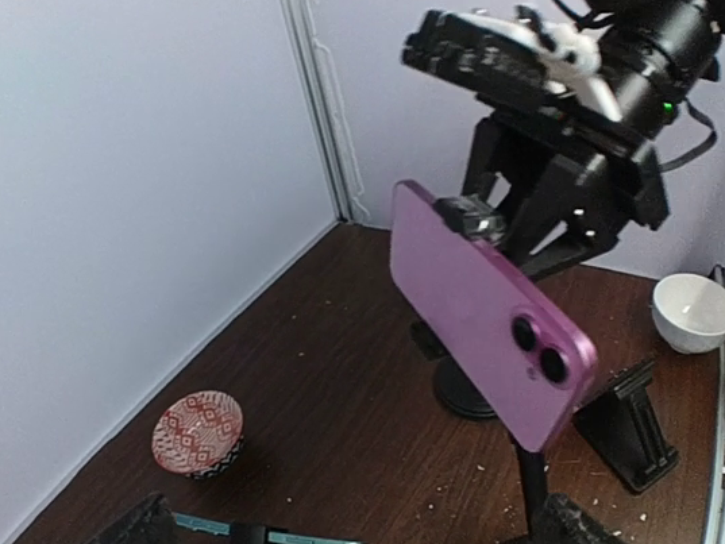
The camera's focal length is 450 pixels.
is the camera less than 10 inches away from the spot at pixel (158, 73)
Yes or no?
No
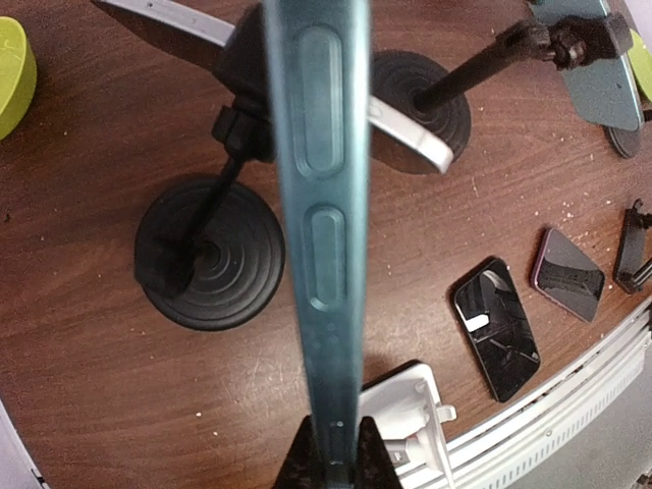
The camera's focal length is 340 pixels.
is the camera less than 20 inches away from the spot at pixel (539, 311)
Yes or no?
Yes
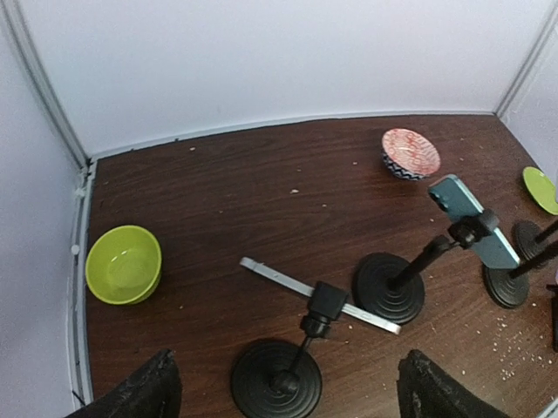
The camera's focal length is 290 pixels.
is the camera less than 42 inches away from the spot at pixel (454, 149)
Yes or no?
Yes
